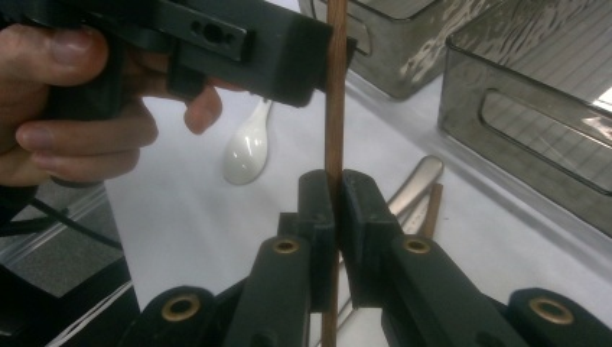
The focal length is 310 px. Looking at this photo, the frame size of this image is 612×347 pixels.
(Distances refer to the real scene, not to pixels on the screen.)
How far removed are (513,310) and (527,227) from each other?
0.566 feet

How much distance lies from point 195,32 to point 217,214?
0.623 feet

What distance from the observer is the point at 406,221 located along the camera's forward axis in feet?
0.688

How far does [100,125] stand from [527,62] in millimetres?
311

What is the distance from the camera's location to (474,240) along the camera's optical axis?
0.195 metres

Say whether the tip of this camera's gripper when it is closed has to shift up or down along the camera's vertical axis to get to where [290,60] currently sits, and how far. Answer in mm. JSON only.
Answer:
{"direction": "up", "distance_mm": 36}

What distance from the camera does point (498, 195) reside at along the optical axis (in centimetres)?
20.7

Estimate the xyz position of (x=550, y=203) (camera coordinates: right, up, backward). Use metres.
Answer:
(0.154, -0.018, -0.196)

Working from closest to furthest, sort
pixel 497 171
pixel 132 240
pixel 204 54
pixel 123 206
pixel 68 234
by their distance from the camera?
pixel 204 54, pixel 497 171, pixel 132 240, pixel 123 206, pixel 68 234

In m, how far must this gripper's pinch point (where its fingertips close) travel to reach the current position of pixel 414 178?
0.131

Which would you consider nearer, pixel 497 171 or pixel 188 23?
pixel 188 23

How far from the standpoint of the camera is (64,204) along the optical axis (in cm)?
115.4

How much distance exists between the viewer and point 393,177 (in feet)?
0.766

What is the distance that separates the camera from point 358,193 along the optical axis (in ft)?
0.268

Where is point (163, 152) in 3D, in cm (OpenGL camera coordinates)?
(-14.0, 2.1, -30.8)

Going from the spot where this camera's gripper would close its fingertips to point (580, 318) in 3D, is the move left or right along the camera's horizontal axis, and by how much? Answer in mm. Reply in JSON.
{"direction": "right", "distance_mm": 35}

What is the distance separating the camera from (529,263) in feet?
0.592

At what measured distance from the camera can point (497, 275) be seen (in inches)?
7.13

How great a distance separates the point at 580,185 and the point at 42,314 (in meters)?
0.497

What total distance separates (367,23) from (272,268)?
0.231 meters

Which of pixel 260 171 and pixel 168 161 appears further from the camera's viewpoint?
pixel 168 161

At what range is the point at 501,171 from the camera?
0.707 feet

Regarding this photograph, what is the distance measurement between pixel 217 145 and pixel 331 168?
226 mm

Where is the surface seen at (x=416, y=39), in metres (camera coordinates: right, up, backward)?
(0.080, 0.097, -0.227)

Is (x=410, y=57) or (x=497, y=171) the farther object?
(x=410, y=57)

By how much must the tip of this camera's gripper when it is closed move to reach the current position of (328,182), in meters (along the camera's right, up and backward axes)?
(-0.002, 0.004, 0.023)

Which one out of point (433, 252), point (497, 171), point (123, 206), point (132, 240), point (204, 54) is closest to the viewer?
point (433, 252)
